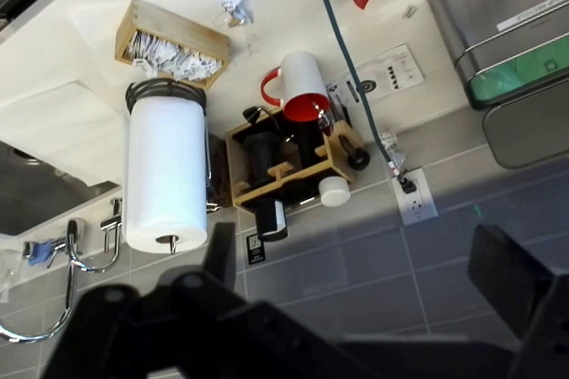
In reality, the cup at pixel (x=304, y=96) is twelve centimetres wide.
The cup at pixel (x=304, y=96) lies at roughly eighty-four centimetres from the camera.
